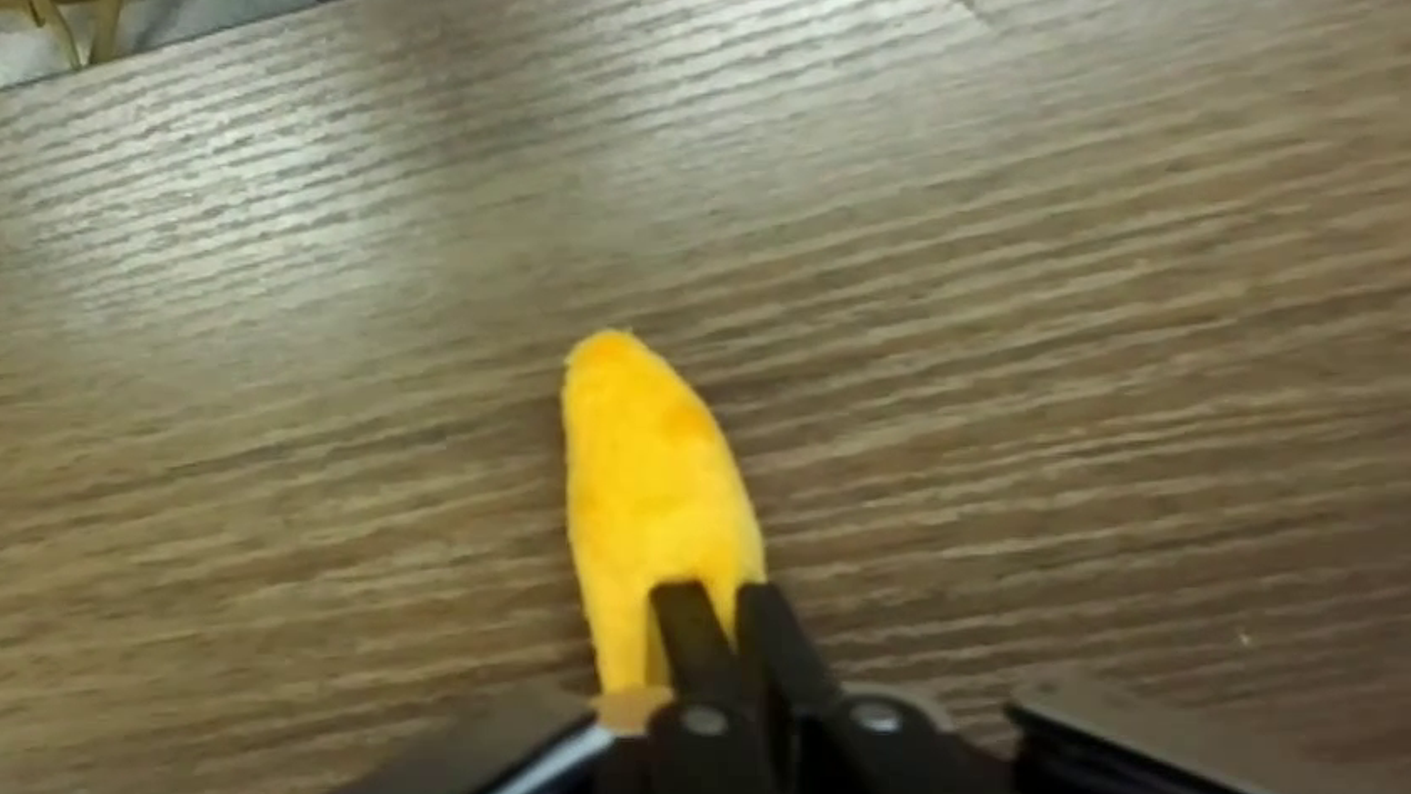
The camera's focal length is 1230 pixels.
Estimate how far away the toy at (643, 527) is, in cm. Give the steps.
Actual size ≈ 2.7 cm
Endpoints: (570, 541), (753, 508)
Size in pixels = √((753 − 570)² + (541 − 508)²) = 186 px
Distance = focal length × actual size / size in pixels = 1230 × 2.7 / 186 = 17.9 cm
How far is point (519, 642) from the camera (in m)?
0.20
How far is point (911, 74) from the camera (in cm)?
18.4
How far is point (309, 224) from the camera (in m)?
0.20
